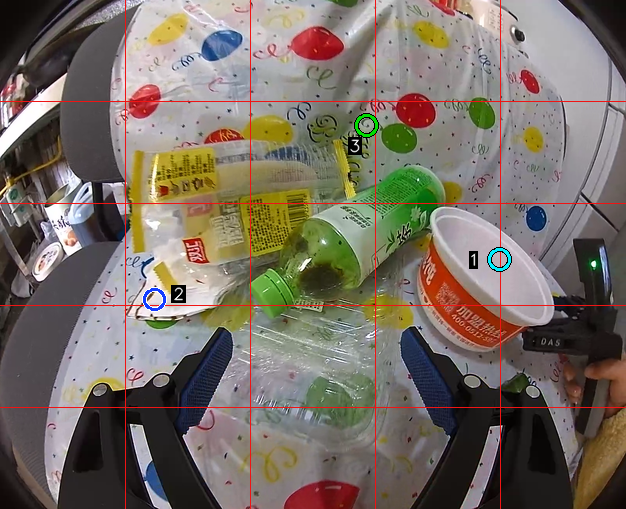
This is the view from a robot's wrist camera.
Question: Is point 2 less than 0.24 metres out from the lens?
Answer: Yep

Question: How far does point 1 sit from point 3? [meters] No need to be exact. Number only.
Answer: 0.20

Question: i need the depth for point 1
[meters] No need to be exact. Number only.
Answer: 0.20

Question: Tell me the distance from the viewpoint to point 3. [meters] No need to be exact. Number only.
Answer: 0.21

